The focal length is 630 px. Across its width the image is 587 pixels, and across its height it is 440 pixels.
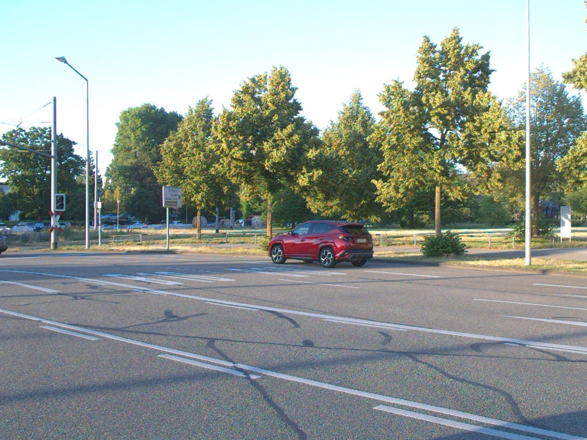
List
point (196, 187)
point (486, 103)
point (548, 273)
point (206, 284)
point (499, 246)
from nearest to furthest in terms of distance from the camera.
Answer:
point (206, 284) → point (548, 273) → point (486, 103) → point (499, 246) → point (196, 187)

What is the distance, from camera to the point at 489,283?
54.0ft

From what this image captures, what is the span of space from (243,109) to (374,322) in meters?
23.9

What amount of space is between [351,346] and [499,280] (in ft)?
35.3

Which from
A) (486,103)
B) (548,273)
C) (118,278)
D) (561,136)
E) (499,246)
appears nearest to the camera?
(118,278)

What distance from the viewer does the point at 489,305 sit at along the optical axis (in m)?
11.8

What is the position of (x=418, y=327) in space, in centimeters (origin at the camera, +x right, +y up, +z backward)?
(188, -154, -936)

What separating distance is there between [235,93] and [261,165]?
13.2ft

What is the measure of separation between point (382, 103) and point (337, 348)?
19.1 metres

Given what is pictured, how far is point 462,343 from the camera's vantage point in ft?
26.6

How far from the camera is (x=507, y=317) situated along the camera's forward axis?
1048 cm

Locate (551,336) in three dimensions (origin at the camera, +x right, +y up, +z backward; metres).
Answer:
(3.61, -1.55, -8.63)

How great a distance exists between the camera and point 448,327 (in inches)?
365

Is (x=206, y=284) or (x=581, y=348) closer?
(x=581, y=348)

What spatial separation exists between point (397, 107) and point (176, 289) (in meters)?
13.4

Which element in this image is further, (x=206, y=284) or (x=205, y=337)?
(x=206, y=284)

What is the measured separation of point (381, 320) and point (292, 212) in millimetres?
68102

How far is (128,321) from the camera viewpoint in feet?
31.7

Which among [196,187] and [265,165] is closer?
[265,165]

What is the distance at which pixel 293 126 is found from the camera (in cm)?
3205

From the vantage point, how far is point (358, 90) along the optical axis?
40.5 meters

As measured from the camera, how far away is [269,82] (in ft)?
109

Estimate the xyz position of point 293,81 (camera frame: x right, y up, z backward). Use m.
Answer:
(-0.02, 7.26, -34.36)
